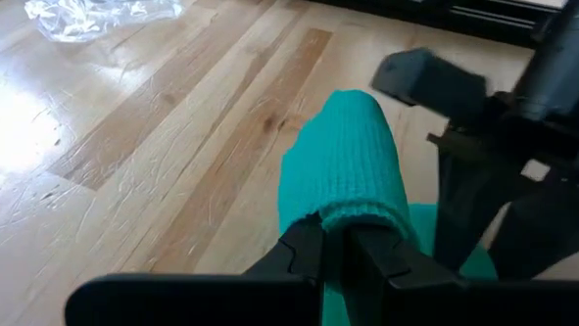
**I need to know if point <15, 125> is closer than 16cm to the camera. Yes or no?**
No.

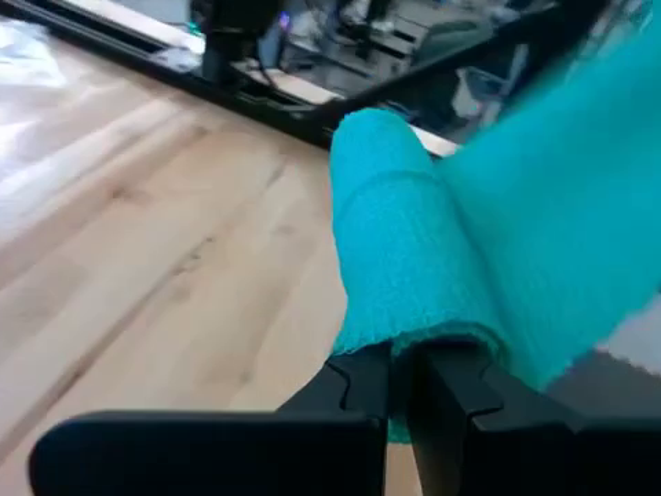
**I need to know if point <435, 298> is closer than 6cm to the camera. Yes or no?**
No.

